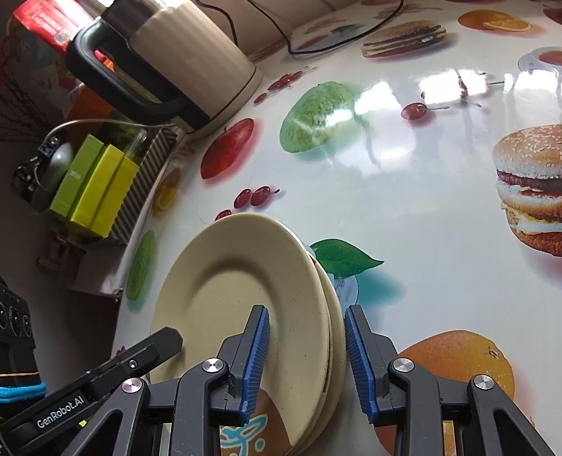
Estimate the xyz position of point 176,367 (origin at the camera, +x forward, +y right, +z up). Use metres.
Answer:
(0.157, -0.073, -0.092)

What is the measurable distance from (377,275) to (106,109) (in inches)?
21.33

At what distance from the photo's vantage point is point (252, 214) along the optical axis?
149 millimetres

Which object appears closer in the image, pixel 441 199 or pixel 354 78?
pixel 441 199

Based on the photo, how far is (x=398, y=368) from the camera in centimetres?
6.8

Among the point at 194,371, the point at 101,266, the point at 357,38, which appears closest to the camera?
the point at 194,371

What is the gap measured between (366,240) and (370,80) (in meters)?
0.152

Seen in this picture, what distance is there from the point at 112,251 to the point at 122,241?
3.67 inches

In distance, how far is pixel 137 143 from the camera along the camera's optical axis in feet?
1.430

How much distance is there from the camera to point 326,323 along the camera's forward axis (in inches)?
3.79

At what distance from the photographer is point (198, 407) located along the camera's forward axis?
0.190 ft

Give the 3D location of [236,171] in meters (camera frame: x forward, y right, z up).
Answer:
(0.256, -0.043, 0.054)

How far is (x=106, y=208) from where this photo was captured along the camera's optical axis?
0.398m

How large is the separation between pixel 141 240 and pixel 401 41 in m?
0.391

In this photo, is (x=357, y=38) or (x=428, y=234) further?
(x=357, y=38)

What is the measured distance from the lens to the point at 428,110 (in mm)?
153

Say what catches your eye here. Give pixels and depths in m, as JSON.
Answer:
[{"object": "stacked rims", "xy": [326, 322], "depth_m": 0.096}, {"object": "top plate", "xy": [233, 287], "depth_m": 0.153}, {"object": "cream electric kettle", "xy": [180, 52], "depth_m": 0.262}]

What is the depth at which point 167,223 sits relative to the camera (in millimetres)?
307
